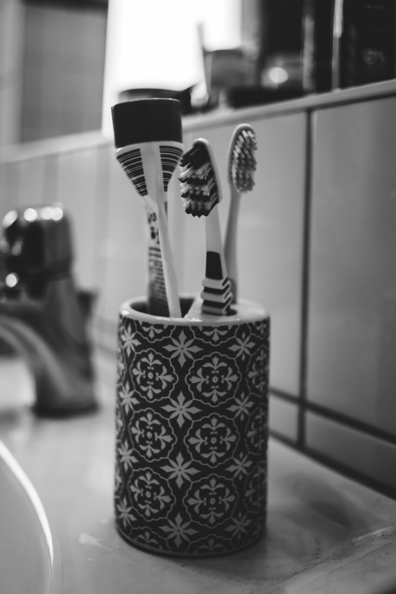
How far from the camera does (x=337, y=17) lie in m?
0.44

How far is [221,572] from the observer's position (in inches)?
11.7

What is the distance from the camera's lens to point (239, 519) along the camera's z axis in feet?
1.02

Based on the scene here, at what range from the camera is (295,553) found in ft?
1.05

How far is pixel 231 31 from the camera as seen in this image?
1096 millimetres

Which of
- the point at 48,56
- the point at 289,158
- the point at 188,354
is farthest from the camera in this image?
the point at 48,56

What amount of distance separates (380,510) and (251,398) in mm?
124

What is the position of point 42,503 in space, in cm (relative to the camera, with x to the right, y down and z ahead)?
(-10, 14, 37)

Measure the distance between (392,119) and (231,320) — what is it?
0.18m

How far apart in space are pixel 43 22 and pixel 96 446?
1.39 m

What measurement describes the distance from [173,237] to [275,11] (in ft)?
1.96

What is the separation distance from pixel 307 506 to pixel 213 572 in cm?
10

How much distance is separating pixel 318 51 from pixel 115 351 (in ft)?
1.40

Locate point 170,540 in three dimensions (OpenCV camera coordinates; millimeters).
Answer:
(-15, 134, 307)

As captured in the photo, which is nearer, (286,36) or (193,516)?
(193,516)

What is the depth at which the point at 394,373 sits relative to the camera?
1.21 ft

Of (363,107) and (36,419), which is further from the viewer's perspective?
(36,419)

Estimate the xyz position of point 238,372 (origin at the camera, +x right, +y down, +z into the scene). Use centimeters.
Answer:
(2, 4, 30)

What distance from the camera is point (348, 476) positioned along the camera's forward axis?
1.34 ft

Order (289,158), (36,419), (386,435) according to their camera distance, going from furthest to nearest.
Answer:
1. (36,419)
2. (289,158)
3. (386,435)

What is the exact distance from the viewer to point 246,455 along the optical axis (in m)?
0.31

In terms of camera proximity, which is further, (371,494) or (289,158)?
(289,158)

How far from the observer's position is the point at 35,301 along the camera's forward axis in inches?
21.3
